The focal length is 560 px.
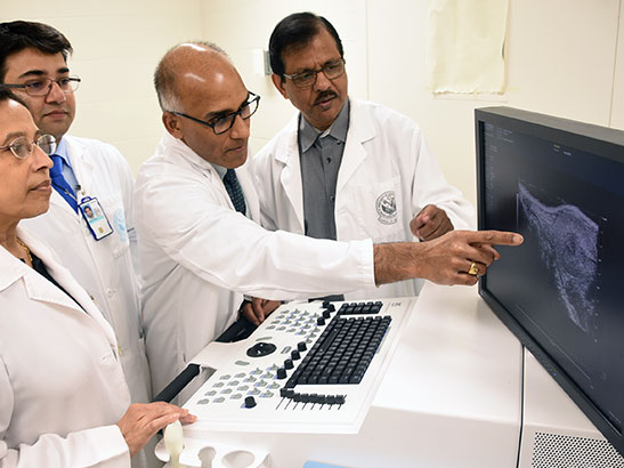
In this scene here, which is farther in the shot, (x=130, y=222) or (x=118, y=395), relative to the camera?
(x=130, y=222)

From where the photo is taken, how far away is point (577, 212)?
799 millimetres

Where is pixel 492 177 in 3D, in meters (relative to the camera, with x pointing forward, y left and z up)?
(1.13, -0.36, 0.11)

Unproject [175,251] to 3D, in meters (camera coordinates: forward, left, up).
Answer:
(1.31, 0.33, -0.04)

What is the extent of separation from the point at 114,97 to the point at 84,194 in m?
2.18

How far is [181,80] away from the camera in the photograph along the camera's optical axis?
1321mm

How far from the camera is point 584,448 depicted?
78cm

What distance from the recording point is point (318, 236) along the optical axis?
72.9 inches

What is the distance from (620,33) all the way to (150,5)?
288 cm

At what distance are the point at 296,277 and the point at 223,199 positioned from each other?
38 centimetres

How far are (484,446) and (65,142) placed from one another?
1407 millimetres

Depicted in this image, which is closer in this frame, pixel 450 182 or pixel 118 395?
pixel 118 395

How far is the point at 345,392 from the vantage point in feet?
3.23

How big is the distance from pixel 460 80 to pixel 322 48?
0.68 m

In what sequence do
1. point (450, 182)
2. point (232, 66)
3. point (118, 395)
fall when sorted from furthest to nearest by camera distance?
point (450, 182) > point (232, 66) > point (118, 395)

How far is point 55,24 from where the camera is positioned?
3262 millimetres

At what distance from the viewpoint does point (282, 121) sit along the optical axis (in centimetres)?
315

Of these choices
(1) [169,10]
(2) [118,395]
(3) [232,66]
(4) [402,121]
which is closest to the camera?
(2) [118,395]

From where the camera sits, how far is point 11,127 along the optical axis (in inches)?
38.2

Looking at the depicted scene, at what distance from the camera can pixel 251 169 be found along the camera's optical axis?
176 cm

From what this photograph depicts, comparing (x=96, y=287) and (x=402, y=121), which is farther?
(x=402, y=121)

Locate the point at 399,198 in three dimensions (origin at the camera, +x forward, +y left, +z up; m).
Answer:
(1.81, -0.28, 0.12)

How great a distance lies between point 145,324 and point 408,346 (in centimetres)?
86
